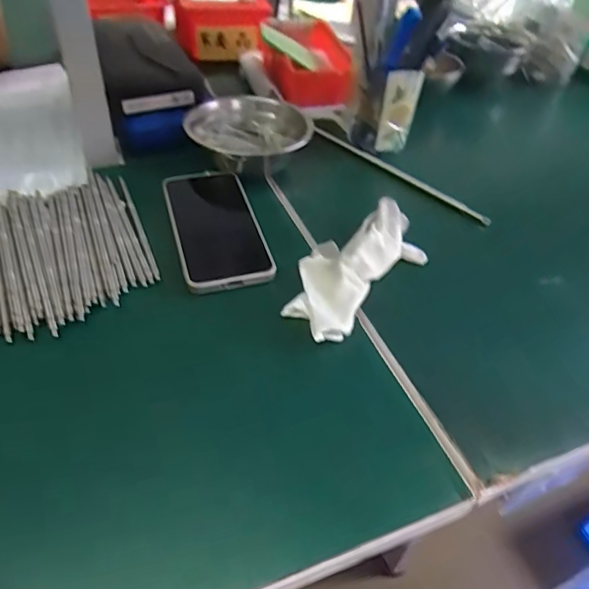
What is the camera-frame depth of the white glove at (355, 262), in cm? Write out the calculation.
Opposite edges: (282, 316), (399, 206)
Real span parallel to the image plane ~ 13.9 cm
Span in pixels = sqrt((399 - 282)**2 + (316 - 206)**2) = 161 px
Focal length ~ 510 px
Depth = focal length * real span / span in pixels = 510 * 13.9 / 161 = 44.0 cm
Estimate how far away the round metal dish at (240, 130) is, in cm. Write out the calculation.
Opposite edges: (182, 126), (313, 126)
Real span parallel to the image plane ~ 14.0 cm
Span in pixels = 313 - 182 = 131 px
Depth = focal length * real span / span in pixels = 510 * 14.0 / 131 = 54.5 cm
